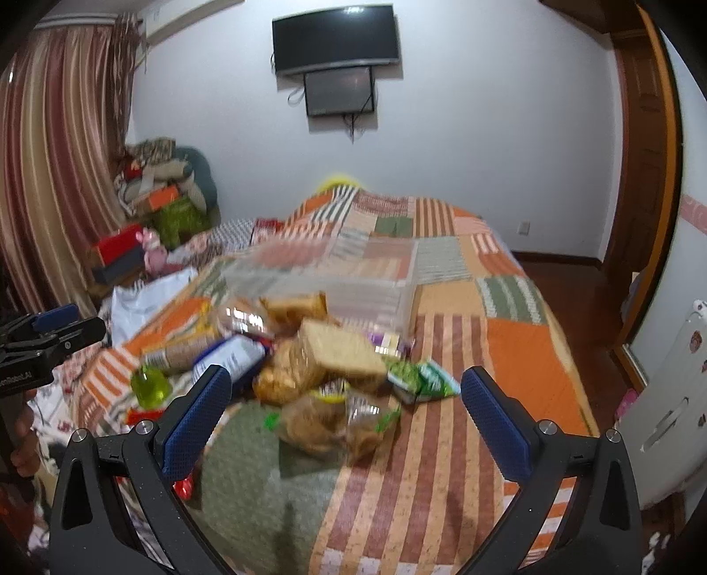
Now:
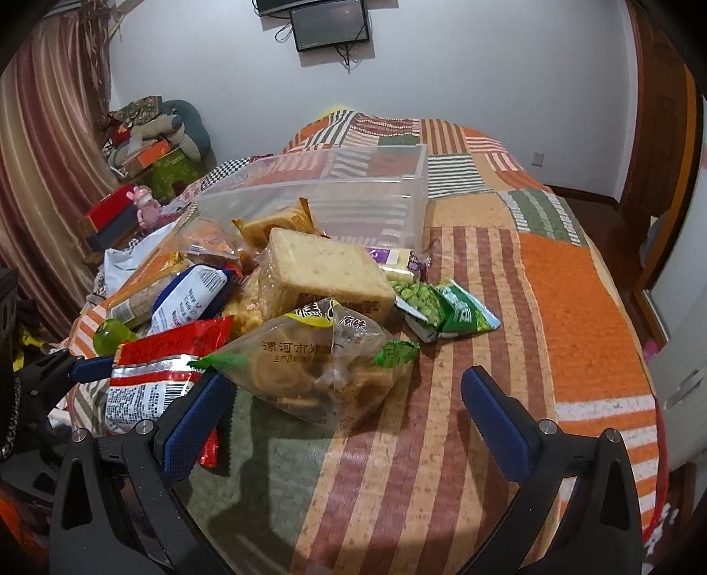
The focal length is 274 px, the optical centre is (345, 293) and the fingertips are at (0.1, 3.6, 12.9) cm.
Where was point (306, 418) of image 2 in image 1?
[324, 458]
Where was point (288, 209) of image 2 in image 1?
[308, 299]
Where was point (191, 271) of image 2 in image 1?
[231, 341]
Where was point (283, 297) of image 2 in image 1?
[315, 372]
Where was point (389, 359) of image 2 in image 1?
[381, 426]
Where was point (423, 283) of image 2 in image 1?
[407, 361]
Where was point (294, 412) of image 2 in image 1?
[316, 453]
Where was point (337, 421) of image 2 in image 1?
[345, 459]
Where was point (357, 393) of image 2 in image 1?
[360, 444]
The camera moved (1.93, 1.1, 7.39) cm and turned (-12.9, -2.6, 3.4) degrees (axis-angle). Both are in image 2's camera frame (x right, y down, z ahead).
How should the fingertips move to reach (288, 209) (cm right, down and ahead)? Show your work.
In image 1: (308, 299)
Lens distortion: small
With the camera's turn undone = (308, 299) rotated by (12.9, 2.6, -3.4) degrees = (319, 239)
Shift in x = 319 − 288 = 31 px
Pixels from centre = 319 − 345 = -26 px
Depth = (focal length × move right − pixels from centre × move ahead) ÷ shift = (274 × 1.93 − (-26) × 7.39) ÷ 31 = (528.82 − (-192.14)) ÷ 31 = 720.96 ÷ 31 = 23.3 cm
Right of the camera ≈ -5.1 cm
Down from the camera ≈ -7.5 cm
Offset = (right, down, depth) − fingertips = (-5.1, -7.5, 23.3) − (0.1, 3.6, 12.9) = (-5.2, -11.1, 10.4) cm
If I closed now, would that point be between the fingertips? no
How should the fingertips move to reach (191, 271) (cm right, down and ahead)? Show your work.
In image 1: (231, 341)
Lens distortion: too large to triangulate
Depth ≈ 18.4 cm
Right of the camera ≈ -11.8 cm
Down from the camera ≈ -1.7 cm
Offset = (right, down, depth) − fingertips = (-11.8, -1.7, 18.4) − (0.1, 3.6, 12.9) = (-11.9, -5.3, 5.5) cm
If I closed now, would that point be between the fingertips? no
